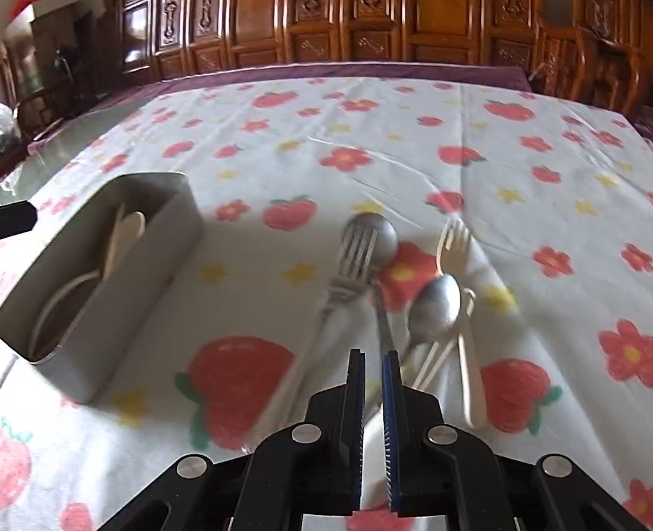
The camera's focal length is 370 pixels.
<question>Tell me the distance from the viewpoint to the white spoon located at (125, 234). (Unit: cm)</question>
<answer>30.5</answer>
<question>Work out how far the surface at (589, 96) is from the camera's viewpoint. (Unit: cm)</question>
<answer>53.8</answer>
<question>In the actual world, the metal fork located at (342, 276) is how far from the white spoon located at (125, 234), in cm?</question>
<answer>20.7</answer>
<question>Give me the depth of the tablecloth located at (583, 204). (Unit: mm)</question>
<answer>294</answer>
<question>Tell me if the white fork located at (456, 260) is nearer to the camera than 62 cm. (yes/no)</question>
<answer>Yes.</answer>
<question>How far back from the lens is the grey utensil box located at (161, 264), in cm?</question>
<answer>27.2</answer>
